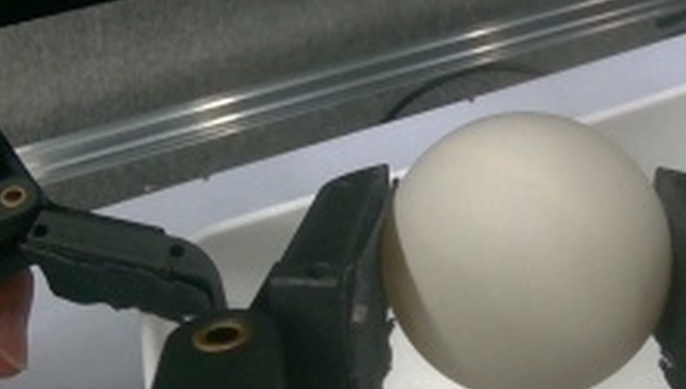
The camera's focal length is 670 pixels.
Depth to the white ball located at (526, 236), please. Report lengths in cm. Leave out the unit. 8.3
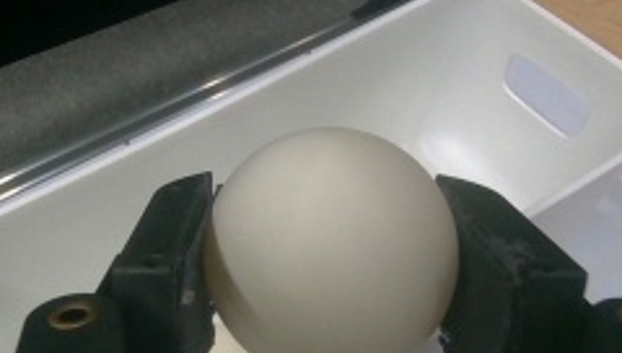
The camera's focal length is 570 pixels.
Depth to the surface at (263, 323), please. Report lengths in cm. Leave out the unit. 8.5
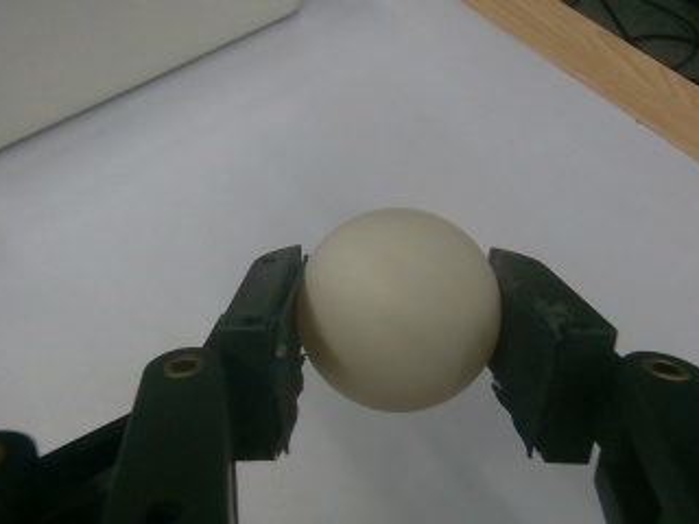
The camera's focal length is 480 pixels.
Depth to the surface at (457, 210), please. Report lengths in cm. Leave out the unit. 27.0
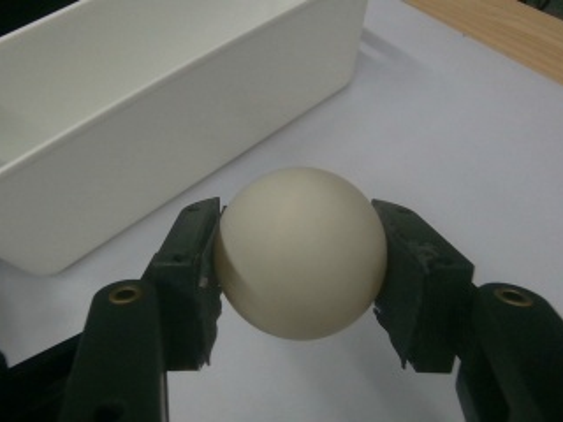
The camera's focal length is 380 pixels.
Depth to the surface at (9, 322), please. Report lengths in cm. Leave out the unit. 21.7
